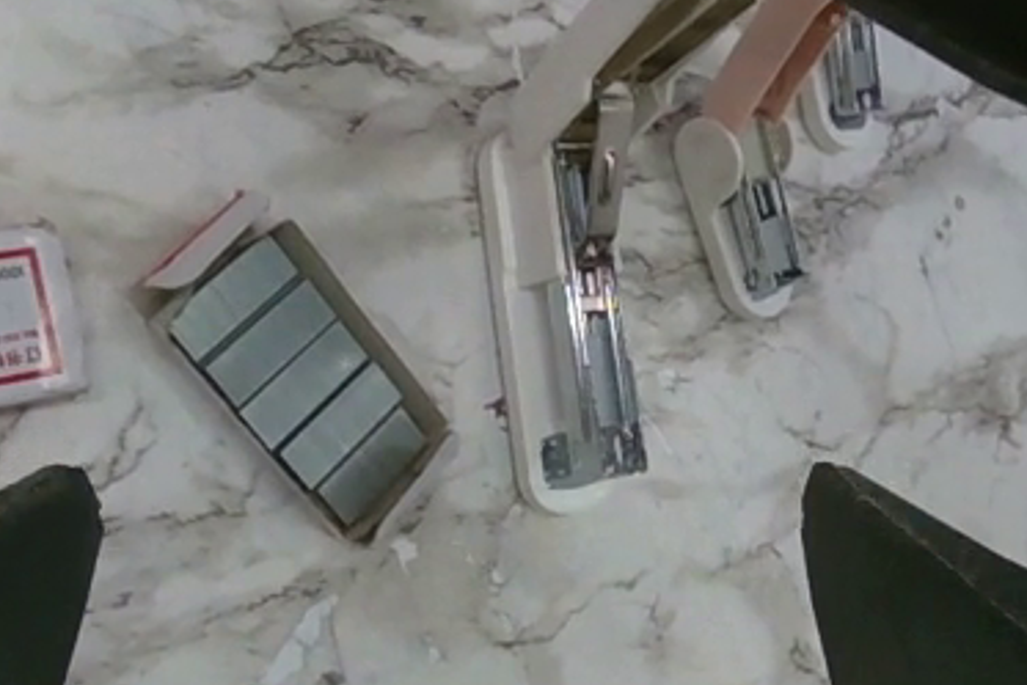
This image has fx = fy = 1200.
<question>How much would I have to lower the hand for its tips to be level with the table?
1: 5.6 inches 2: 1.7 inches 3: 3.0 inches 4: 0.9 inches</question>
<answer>1: 5.6 inches</answer>
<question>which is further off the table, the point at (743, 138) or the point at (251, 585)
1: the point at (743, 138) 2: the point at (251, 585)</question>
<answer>1: the point at (743, 138)</answer>
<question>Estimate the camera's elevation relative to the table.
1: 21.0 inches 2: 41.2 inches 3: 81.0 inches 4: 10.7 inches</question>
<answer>4: 10.7 inches</answer>
